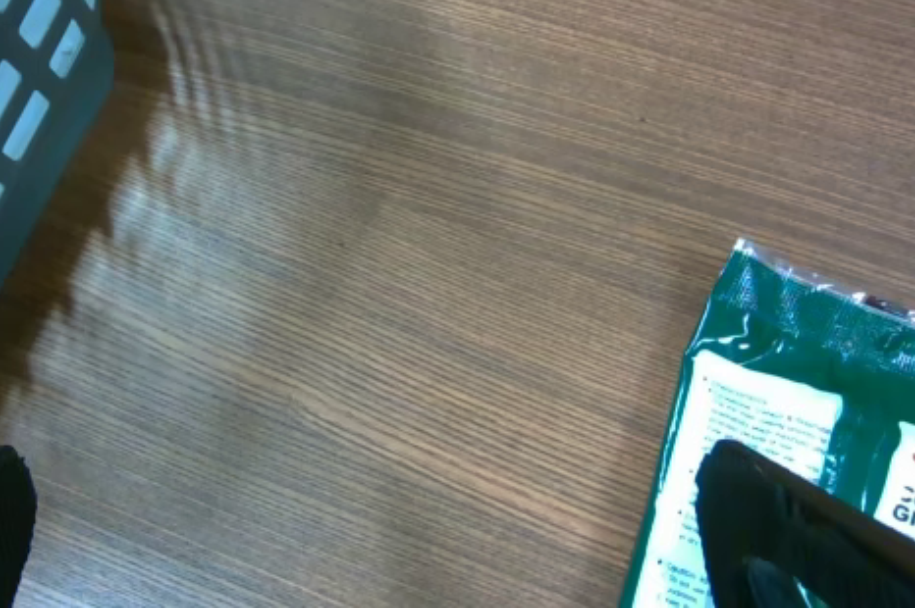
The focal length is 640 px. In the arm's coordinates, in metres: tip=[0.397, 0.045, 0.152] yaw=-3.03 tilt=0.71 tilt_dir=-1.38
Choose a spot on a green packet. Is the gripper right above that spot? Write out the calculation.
Green packet: at (829, 375)
Spot straight below the gripper: (392, 444)
Offset right in the image: about 0.163 m
Offset up in the image: about 0.026 m
Image right, in the arm's axes = (cos(yaw), sin(yaw)) = (cos(-3.03), sin(-3.03)) = (-0.994, -0.111)
Image up, in the arm's axes = (-sin(yaw), cos(yaw)) = (0.111, -0.994)
Move = offset right * image right + offset up * image up = 0.163 * (-0.994, -0.111) + 0.026 * (0.111, -0.994) = (-0.159, -0.044) m
Goal = tip + move = (0.397, 0.045) + (-0.159, -0.044) = (0.238, 0.001) m
Distance to move = sqrt((-0.159)^2 + (-0.044)^2) = 0.165 m
Lined up (within 0.02 m)? 0.165 >= 0.02, so no
